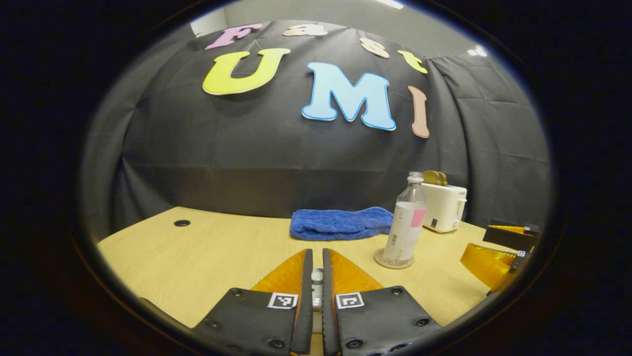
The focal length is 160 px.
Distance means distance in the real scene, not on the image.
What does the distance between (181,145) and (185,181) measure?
0.161 metres

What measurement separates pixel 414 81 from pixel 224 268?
3.725 feet

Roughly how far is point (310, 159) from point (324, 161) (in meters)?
0.047

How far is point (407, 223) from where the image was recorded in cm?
23.9

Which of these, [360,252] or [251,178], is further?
[251,178]

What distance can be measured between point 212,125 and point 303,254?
57.4cm

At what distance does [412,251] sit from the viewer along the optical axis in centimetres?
25.2

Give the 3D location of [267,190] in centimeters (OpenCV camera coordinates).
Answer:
(-16.0, 3.0, 52.3)

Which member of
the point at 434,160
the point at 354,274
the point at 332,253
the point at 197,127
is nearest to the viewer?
the point at 354,274

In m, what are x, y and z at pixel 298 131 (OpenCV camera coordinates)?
(-0.055, -0.195, 0.510)

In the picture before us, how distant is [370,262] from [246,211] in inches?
17.68

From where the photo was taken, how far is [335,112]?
0.520 m

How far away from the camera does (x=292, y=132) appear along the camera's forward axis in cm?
50.7

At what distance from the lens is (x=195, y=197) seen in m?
0.487

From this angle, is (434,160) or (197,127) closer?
(197,127)

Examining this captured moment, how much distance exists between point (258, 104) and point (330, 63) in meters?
0.378

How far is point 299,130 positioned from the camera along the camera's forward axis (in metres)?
0.510

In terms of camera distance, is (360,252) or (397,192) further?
(397,192)

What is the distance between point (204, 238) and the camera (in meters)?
0.308

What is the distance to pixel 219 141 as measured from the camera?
1.525ft

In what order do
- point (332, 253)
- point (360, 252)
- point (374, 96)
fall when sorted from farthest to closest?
1. point (374, 96)
2. point (360, 252)
3. point (332, 253)

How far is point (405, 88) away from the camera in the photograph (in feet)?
1.832

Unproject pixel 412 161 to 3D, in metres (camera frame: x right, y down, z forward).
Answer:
(0.435, -0.106, 0.601)
